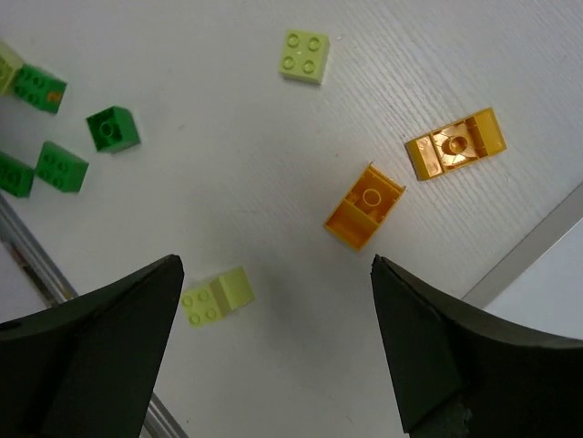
1. If the translucent orange lego at x=472, y=139 were pushed sideways until it fit snugly against the pale yellow-green lego at x=15, y=59, which way would it travel in the photo, right or left?
left
2. Seen from the camera, does reaching the translucent orange lego at x=472, y=139 from its right put the hand between the pale yellow-green lego at x=15, y=59 and the translucent orange lego at x=472, y=139?
no
